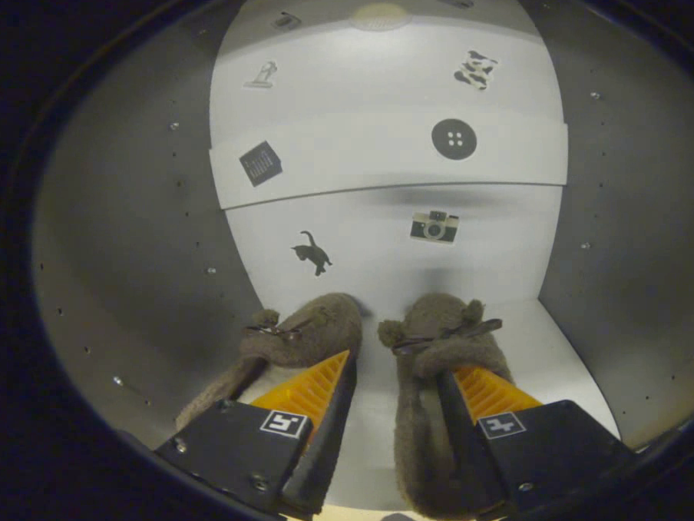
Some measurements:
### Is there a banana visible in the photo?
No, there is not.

### How far is the point at column 388, row 162 from me, looking through this camera in mm? A rough figure will do. Leave out the unit.
181

### In three-dimensional space, how far apart are the point at column 388, row 162 and the surface at column 313, row 229 in mm? A rough figure will do. Leave out the unit.
94

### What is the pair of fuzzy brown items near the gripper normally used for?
They are normally worn on the feet to keep them warm and comfortable indoors.

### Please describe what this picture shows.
A gripper with black and orange fingers is positioned over a pair of fuzzy brown slippers on a white surface decorated with pictures, including a cat, a camera and a button, with grey panels on either side.

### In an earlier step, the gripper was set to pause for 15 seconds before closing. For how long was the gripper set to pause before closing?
15 seconds

### What is the Euclidean distance between the surface at column 537, row 232 and the surface at column 282, row 125 in mm? A rough figure will do. Leave out the unit.
264

